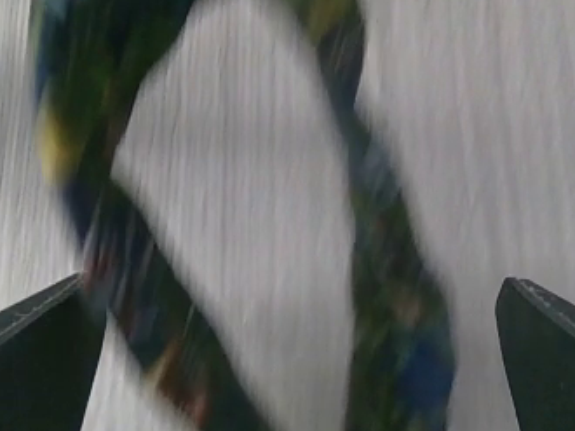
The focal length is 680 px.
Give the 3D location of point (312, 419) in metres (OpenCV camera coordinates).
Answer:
(0.009, 0.075, 0.250)

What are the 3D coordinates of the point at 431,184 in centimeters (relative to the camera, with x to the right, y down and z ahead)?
(5.7, -1.2, 27.1)

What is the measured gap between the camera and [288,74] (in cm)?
28.2

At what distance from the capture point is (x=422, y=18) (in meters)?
0.287

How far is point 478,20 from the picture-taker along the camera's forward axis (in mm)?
287

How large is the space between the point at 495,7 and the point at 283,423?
7.55 inches

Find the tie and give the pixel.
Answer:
[377,269]

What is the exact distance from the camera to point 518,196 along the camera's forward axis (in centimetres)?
26.9

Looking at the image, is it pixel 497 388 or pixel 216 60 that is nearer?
pixel 497 388

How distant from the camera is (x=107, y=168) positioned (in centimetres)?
10.8

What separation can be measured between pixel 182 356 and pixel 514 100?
20.8cm

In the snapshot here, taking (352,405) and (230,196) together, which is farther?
(230,196)

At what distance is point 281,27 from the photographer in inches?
11.29

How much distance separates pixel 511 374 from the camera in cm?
14.0

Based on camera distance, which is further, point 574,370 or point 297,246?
point 297,246

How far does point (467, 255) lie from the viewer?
10.39 inches

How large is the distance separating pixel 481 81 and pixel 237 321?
14.0cm

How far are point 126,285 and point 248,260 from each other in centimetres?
15.3
